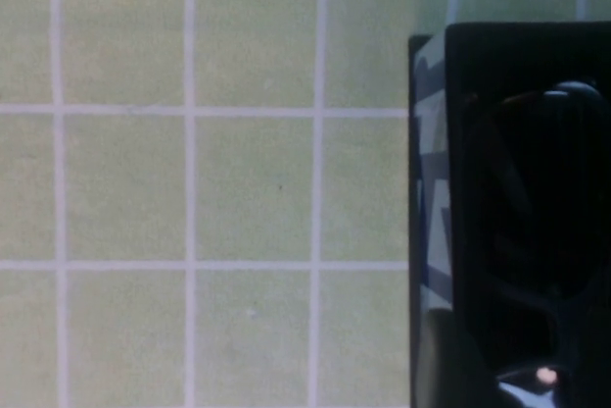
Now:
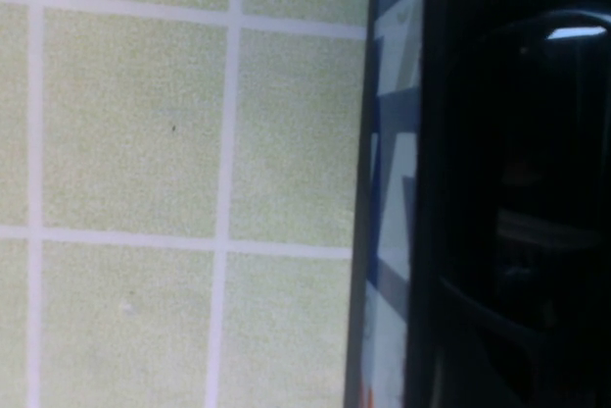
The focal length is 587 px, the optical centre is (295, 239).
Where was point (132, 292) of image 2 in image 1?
[256, 302]
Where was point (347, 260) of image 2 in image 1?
[405, 270]
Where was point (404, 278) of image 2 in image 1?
[448, 274]
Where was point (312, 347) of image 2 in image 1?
[384, 336]
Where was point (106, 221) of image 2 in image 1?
[236, 253]
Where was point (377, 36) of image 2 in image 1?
[416, 115]
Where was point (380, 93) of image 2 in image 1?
[421, 152]
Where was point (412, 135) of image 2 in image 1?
[445, 181]
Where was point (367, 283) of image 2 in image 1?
[421, 286]
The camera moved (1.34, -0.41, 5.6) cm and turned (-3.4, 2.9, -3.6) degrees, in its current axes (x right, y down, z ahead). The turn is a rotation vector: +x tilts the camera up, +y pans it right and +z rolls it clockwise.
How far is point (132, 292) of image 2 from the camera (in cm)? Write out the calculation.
In image 1: (256, 302)
Lens distortion: small
Corrected for the turn = (256, 302) rotated by (3.4, -2.9, 3.6) degrees = (223, 264)
Shift in x = 223 - 132 = 91 px
Pixels from centre = 223 - 295 = -72 px
Depth = (focal length * move right - pixels from centre * move ahead) / shift = (587 * 1.34 - (-72) * 5.6) / 91 = (786.58 - (-403.2)) / 91 = 1189.78 / 91 = 13.1 cm
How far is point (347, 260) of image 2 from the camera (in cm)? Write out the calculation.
In image 1: (405, 270)
Lens distortion: small
Corrected for the turn = (405, 270) rotated by (3.4, -2.9, 3.6) degrees = (373, 241)
Shift in x = 373 - 347 = 26 px
Pixels from centre = 373 - 295 = 78 px
Depth = (focal length * move right - pixels from centre * move ahead) / shift = (587 * 1.34 - 78 * 5.6) / 26 = (786.58 - 436.8) / 26 = 349.78 / 26 = 13.5 cm
